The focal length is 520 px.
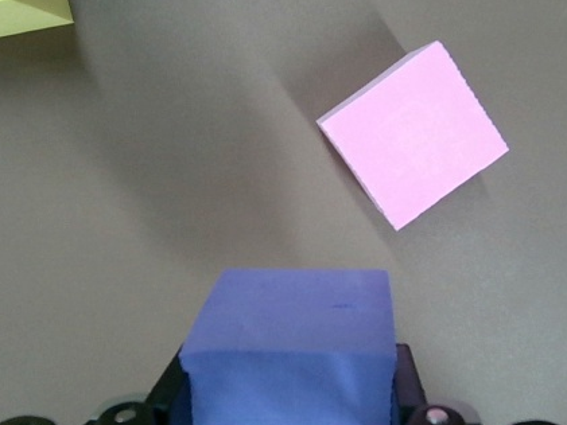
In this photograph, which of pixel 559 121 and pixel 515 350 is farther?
pixel 515 350

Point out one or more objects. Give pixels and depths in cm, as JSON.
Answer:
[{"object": "purple block", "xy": [288, 379], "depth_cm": 13.8}]

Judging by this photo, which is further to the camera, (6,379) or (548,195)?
(6,379)

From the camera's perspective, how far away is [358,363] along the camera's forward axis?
0.442 feet

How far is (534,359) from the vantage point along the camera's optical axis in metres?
0.306

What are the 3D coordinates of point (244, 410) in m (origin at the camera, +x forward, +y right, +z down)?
(0.141, -0.010, 0.052)

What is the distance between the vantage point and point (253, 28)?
10.86 inches

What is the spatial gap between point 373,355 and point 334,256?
16.5cm

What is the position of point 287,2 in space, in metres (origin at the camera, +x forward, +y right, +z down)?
(0.273, 0.002, -0.112)

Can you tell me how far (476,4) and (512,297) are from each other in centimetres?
16.9

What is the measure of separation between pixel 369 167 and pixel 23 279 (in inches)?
8.15

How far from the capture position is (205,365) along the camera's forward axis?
0.139m

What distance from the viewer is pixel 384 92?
0.223m

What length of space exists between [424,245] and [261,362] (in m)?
0.181

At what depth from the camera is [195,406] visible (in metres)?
0.142

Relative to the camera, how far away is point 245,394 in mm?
140

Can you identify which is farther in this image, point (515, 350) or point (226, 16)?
point (515, 350)

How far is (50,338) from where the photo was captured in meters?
0.312
